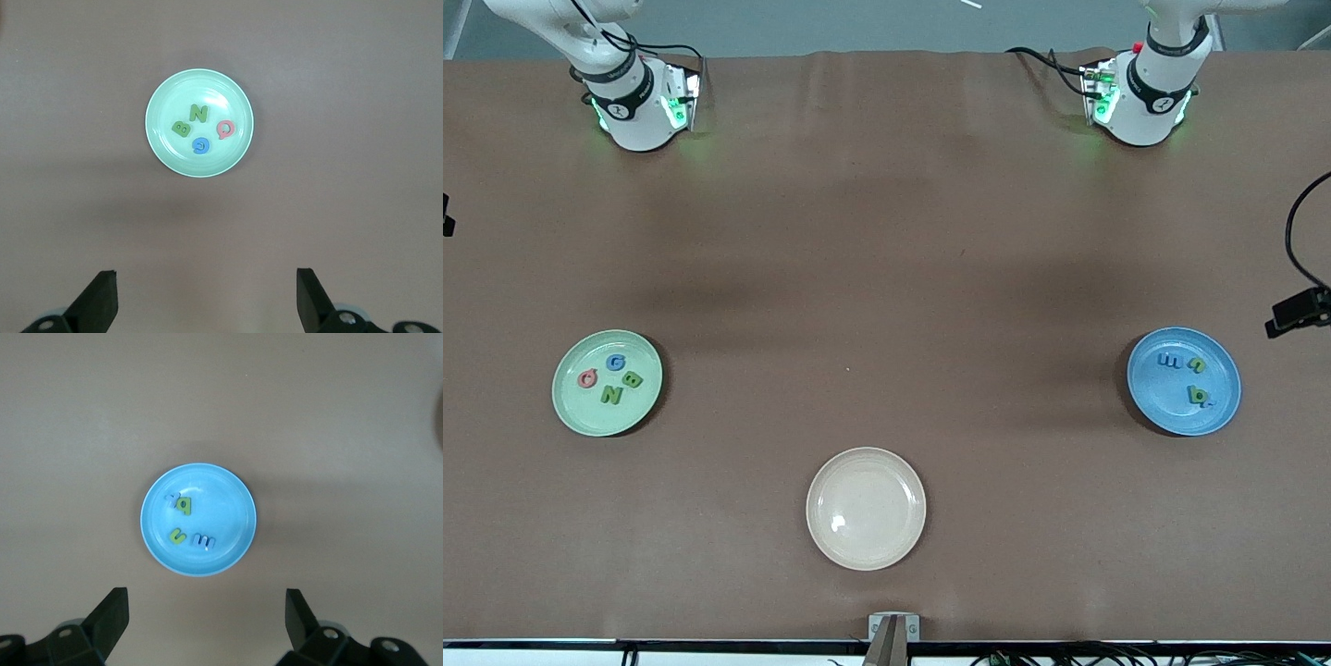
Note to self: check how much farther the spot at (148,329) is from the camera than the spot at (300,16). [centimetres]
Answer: Roughly 11.1 centimetres.
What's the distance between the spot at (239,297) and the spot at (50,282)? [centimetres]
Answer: Roughly 39.9 centimetres.
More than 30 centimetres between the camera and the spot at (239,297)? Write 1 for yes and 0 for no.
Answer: 1
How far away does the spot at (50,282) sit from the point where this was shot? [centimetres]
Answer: Roughly 64.3 centimetres.
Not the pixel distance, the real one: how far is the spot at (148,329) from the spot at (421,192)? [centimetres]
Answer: Roughly 63.8 centimetres.
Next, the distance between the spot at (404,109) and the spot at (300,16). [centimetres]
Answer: Roughly 26.6 centimetres.
